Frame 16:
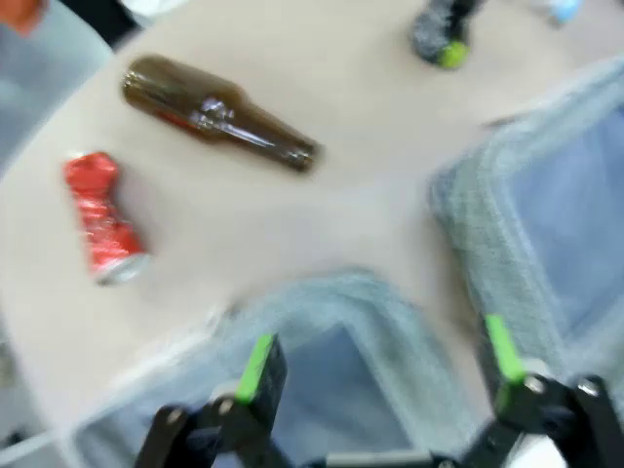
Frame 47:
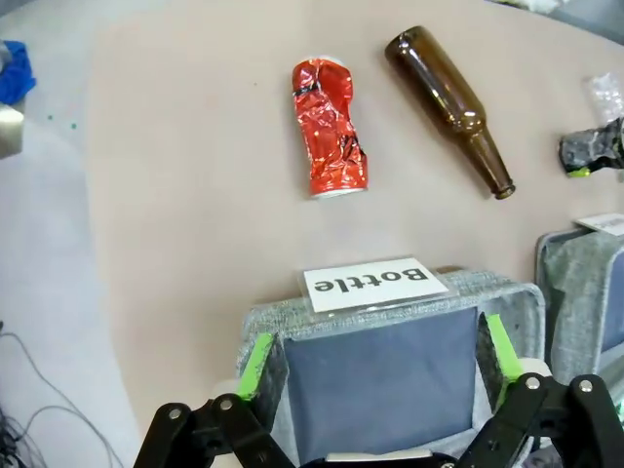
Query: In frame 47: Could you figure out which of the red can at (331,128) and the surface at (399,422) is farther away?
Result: Probably the surface at (399,422).
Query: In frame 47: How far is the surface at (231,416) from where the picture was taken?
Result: Estimated at 3.5 in.
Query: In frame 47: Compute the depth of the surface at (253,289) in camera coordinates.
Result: Close to 12.6 in.
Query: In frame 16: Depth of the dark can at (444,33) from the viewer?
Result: The depth is 9.1 in.
